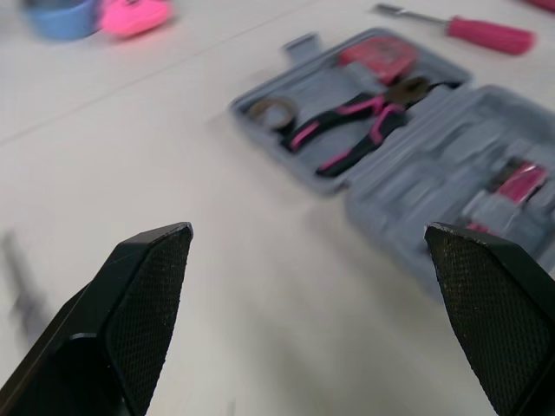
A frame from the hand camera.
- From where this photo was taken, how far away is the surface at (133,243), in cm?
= 7.5
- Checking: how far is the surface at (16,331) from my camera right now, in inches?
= 7.6
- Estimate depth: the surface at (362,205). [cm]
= 23.5
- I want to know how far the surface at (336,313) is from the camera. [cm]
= 20.1
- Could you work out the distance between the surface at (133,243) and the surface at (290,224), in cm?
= 16.6
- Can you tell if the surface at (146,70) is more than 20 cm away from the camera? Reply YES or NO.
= YES
